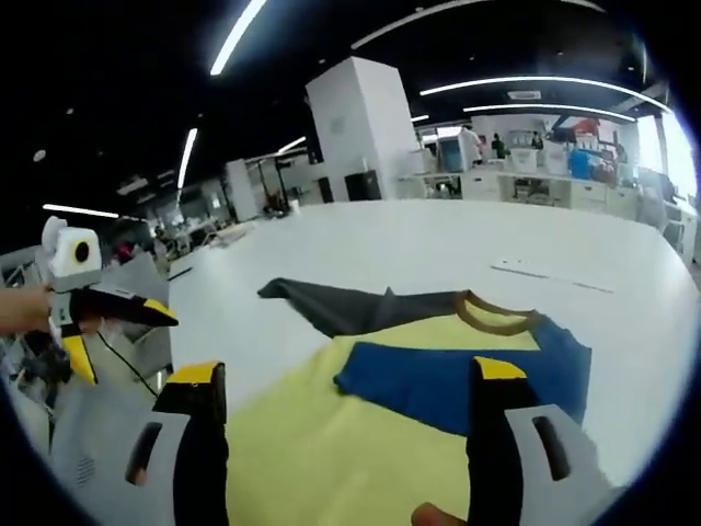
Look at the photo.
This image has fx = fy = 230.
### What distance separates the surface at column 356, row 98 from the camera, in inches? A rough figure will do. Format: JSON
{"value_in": 96}

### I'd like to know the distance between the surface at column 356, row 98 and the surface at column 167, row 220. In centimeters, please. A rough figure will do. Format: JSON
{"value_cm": 688}

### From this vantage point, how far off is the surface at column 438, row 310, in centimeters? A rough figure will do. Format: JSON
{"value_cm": 33}

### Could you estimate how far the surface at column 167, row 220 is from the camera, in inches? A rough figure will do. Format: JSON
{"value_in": 229}

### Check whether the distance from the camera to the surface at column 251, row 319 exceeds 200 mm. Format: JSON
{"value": true}

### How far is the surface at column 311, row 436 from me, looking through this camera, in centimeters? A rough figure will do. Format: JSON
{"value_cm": 19}

